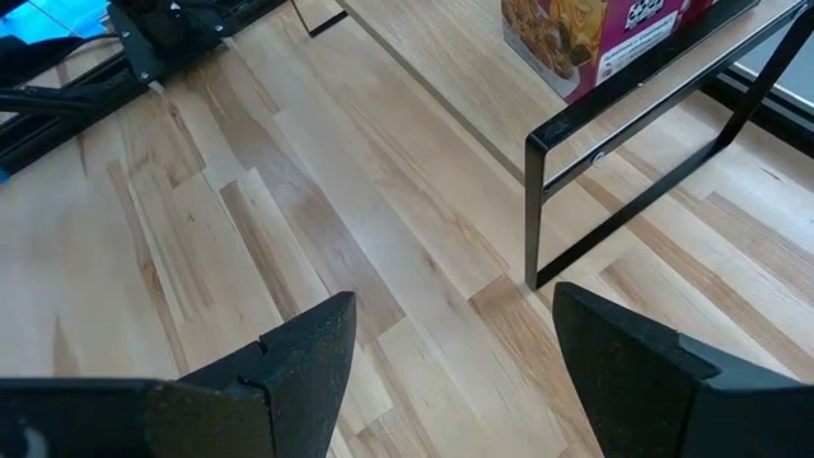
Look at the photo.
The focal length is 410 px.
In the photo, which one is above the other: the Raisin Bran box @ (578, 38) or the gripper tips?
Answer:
the Raisin Bran box @ (578, 38)
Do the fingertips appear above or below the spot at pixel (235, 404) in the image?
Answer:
above
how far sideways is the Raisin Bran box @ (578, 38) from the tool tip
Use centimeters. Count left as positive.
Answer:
-5.4
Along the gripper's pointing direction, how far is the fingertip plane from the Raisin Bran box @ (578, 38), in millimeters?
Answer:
84
